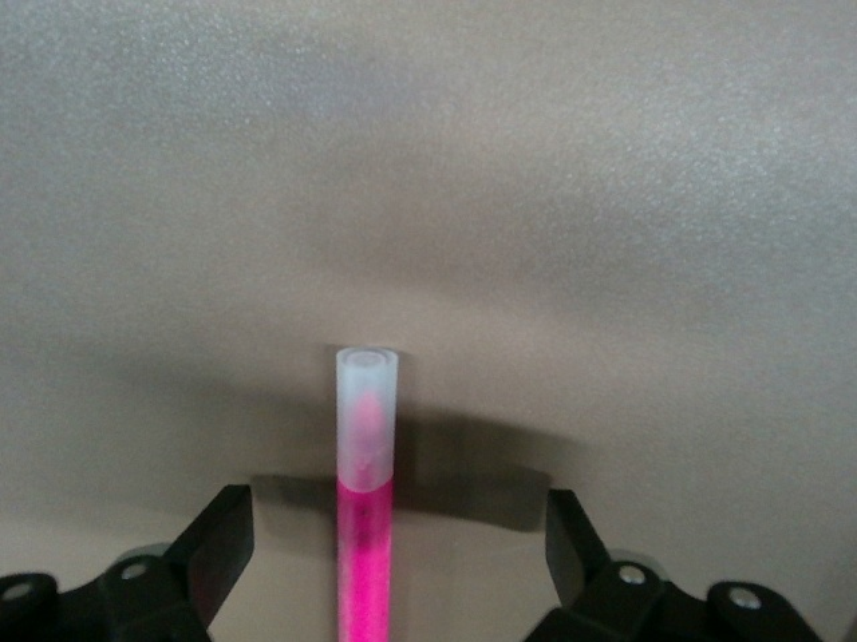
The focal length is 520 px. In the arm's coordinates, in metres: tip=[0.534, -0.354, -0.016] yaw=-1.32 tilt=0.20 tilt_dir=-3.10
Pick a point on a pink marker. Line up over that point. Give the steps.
Pink marker: pixel (364, 368)
Going straight down, the gripper lands at: (399, 522)
Gap right in the image ≈ -0.005 m
Gap up in the image ≈ 0.059 m
Image right, in the arm's axes = (cos(yaw), sin(yaw)) = (cos(-1.32), sin(-1.32)) = (0.248, -0.969)
Image up, in the arm's axes = (-sin(yaw), cos(yaw)) = (0.969, 0.248)
Move = gap right × image right + gap up × image up = -0.005 × (0.248, -0.969) + 0.059 × (0.969, 0.248) = (0.056, 0.019) m
Target = tip + move = (0.534, -0.354) + (0.056, 0.019) = (0.590, -0.335) m
Distance to move = √(0.056² + 0.019²) = 0.059 m
Lined up before the move (within 0.02 m)? 0.059 ≥ 0.02, so no
